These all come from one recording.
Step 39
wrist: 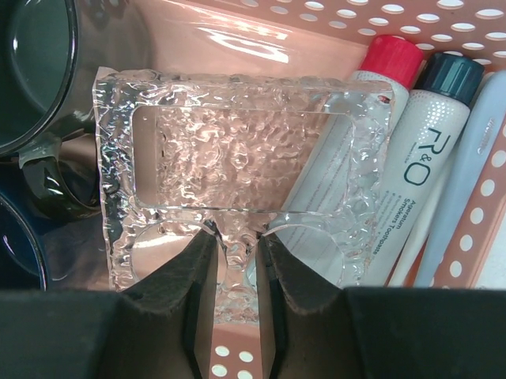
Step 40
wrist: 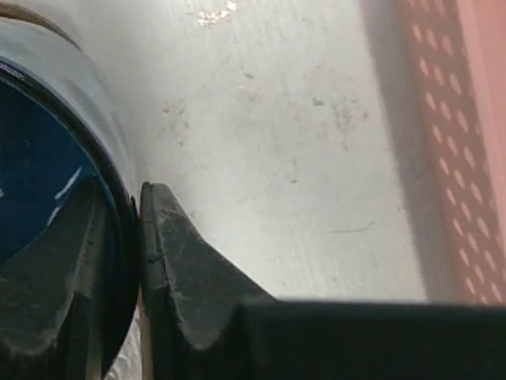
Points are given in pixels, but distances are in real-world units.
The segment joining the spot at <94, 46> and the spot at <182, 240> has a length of 20.3 centimetres.
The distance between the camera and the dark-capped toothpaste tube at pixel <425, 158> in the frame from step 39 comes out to 17.4 centimetres.
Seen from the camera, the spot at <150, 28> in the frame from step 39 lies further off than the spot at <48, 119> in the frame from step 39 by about 7.5 centimetres.
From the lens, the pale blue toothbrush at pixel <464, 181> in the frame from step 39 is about 17.6 centimetres away.
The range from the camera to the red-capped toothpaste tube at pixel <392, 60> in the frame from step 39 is 16.6 centimetres.
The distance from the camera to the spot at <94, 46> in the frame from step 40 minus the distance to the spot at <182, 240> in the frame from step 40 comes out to 18.2 centimetres.
